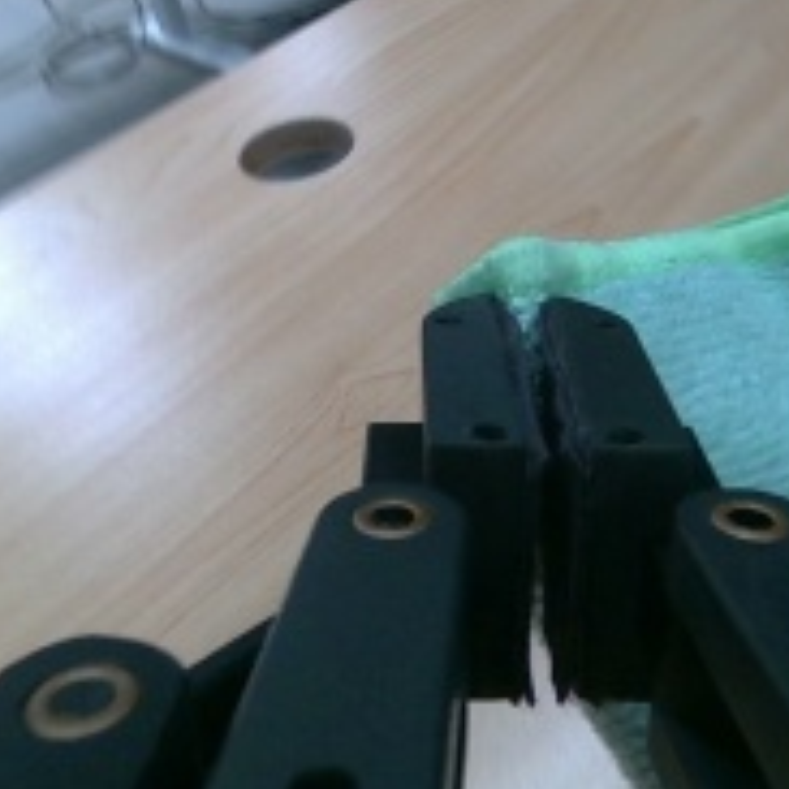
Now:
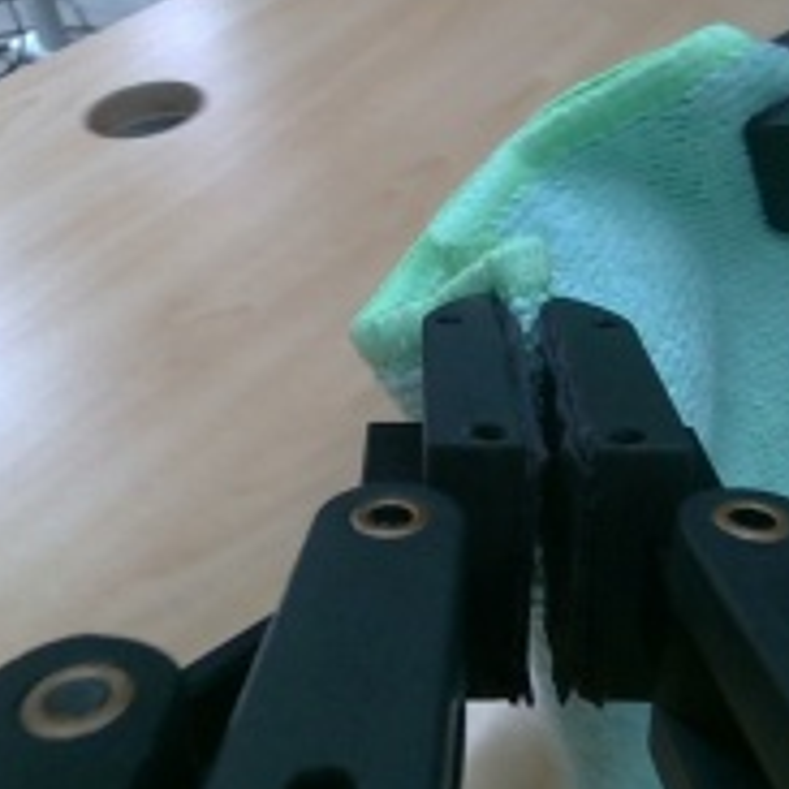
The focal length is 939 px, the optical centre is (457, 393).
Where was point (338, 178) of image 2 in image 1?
[492, 228]
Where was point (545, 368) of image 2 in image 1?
on the gripper
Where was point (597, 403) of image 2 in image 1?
on the gripper
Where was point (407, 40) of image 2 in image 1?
[554, 73]
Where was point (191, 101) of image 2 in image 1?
[341, 139]
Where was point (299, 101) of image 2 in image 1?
[448, 141]
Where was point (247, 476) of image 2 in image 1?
hidden
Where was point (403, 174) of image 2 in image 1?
[557, 225]
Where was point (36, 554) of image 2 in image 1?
[220, 628]
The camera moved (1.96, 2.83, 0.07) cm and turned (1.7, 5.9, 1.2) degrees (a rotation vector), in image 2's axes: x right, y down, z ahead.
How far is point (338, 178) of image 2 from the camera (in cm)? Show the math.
Match in image 1: (492, 228)
Lens distortion: small
Without the rotation = (492, 228) rotated by (-1.7, -5.9, -1.2) degrees = (392, 257)
Disparity in y = 257 - 178 = 79 px
Pixels from centre = 257 - 393 = -136 px
Depth = (focal length * move down - pixels from centre * move ahead) / disparity = (939 * 2.83 - (-136) * 0.07) / 79 = (2657.37 - (-9.52)) / 79 = 2666.89 / 79 = 33.8 cm
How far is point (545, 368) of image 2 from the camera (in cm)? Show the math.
Match in image 1: it moves with the camera, so can't triangulate
Depth by eye ≈ 10.1 cm
